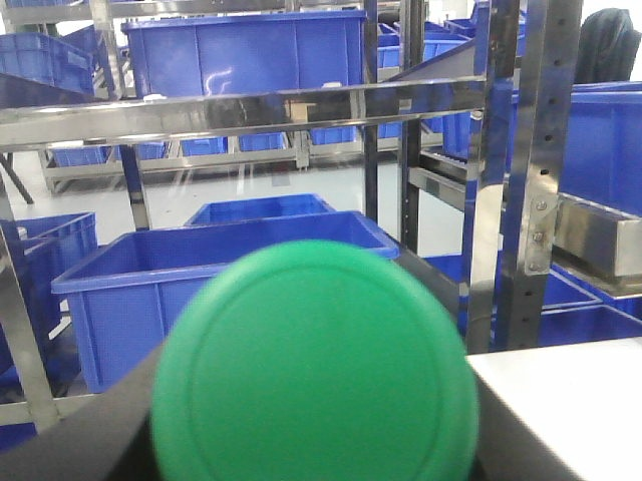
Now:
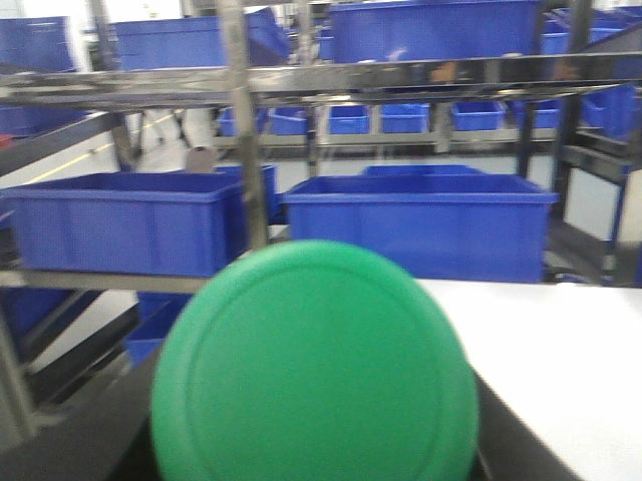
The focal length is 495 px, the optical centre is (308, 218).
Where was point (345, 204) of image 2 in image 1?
[144, 286]
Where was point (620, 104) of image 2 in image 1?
[458, 122]
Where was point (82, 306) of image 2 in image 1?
out of view
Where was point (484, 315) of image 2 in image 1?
hidden
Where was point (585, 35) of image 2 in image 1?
[419, 51]
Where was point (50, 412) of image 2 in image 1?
out of view
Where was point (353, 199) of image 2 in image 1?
[154, 279]
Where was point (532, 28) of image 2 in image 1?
[362, 46]
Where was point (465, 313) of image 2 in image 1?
hidden
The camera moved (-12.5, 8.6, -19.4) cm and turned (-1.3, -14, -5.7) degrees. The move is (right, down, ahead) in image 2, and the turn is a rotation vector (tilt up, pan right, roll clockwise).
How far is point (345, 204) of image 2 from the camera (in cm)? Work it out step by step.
Same point in image 1: (144, 286)
Lens distortion: small
Corrected for the turn = (144, 286) rotated by (1.3, 14, 5.7) degrees = (266, 262)
Disparity in x = 266 - 345 = -79 px
Pixels from centre = 266 - 308 = -42 px
Depth = (focal length · move right - pixels from centre · move ahead) / disparity = (495 · (-12.5) - (-42) · (-19.4)) / (-79) = (-6187.5 - 814.8) / (-79) = -7002.3 / (-79) = 88.6 cm
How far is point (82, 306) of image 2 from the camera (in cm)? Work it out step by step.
Same point in image 1: out of view, so can't triangulate
Estimated depth ≈ 154.4 cm
